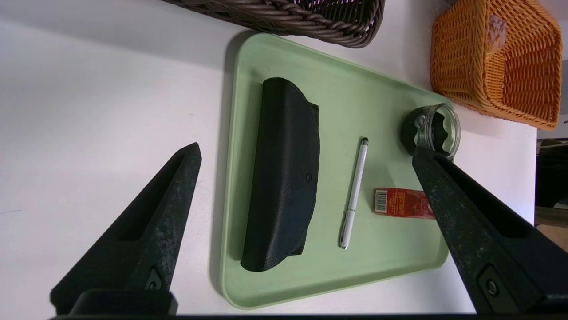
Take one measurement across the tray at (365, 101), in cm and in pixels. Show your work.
Actual size ≈ 27.2 cm
Edge pixels: (332, 290), (347, 62)
Size in the image = √((347 − 332)² + (290 − 62)²) = 228 px
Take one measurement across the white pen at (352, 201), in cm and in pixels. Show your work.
Actual size ≈ 13.8 cm
Edge pixels: (343, 248), (366, 137)
Size in the image = √((366 − 343)² + (248 − 137)²) = 113 px
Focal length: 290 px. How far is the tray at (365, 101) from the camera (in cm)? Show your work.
Depth = focal length × actual size / size in the image = 290 × 27.2 / 228 = 34.6 cm
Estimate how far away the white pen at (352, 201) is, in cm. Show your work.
Depth = focal length × actual size / size in the image = 290 × 13.8 / 113 = 35.4 cm
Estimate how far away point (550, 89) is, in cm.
51.5
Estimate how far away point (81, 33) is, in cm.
21.2
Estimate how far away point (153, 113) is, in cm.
23.8
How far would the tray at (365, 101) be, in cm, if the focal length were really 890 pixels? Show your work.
Depth = focal length × actual size / size in the image = 890 × 27.2 / 228 = 106.2 cm
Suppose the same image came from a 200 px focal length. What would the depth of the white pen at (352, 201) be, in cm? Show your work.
Depth = focal length × actual size / size in the image = 200 × 13.8 / 113 = 24.4 cm
